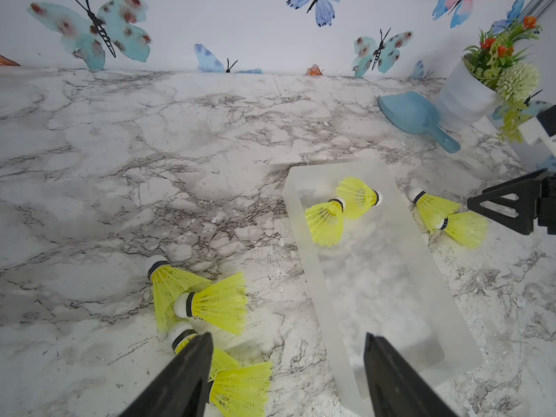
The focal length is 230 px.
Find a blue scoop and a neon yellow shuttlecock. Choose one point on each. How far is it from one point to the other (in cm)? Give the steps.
Blue scoop: pixel (409, 110), depth ≈ 55.6 cm
Neon yellow shuttlecock: pixel (361, 197), depth ≈ 36.3 cm
Difference in the image plane ≈ 27.0 cm
Depth difference = 55.6 - 36.3 = 19.3 cm
Total distance = sqrt(difference in the image plane^2 + depth difference^2) = sqrt(27.0^2 + 19.3^2) = 33.2 cm
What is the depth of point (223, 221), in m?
0.335
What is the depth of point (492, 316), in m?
0.373
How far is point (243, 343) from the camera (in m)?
0.277
